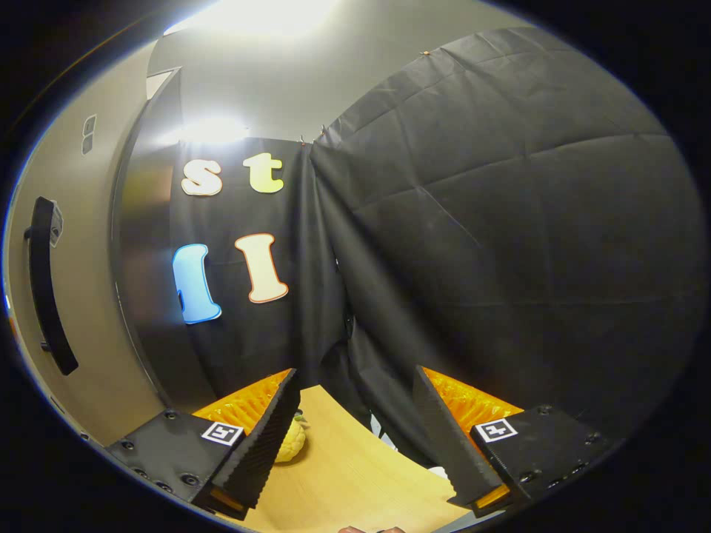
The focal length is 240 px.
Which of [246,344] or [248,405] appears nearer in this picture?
[248,405]

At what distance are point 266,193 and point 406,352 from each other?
38.41 inches

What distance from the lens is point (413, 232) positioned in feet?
2.21

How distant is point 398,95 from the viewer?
0.65 meters

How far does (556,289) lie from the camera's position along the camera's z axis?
37.0cm

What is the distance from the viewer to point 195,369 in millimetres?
457

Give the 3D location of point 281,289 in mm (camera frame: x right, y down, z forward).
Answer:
(-309, 109, 942)

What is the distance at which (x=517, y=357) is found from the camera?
1.454 ft

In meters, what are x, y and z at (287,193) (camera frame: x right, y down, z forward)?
(-0.337, -0.414, 1.096)

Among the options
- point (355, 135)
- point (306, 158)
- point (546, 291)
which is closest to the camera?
point (546, 291)

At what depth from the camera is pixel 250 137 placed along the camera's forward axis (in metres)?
1.03

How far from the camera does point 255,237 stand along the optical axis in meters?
0.93

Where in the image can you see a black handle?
(46, 289)

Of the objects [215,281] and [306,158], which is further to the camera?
[306,158]

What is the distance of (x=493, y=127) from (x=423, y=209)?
344 millimetres

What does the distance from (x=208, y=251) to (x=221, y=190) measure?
0.32 meters

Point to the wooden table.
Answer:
[353, 473]

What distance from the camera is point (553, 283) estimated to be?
1.232 ft

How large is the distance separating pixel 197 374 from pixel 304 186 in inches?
41.90
